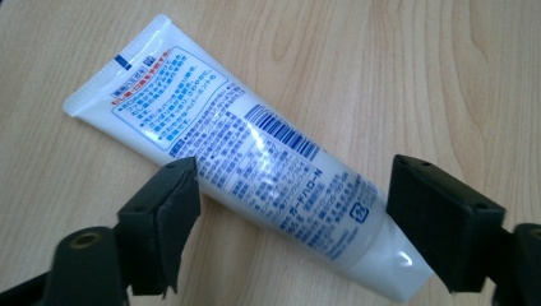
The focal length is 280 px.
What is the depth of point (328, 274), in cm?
13.2
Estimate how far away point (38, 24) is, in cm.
12.7
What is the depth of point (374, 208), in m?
0.095
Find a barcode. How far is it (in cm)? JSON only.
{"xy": [259, 116], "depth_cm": 11.4}
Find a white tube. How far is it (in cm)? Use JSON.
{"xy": [163, 100], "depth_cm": 11.5}
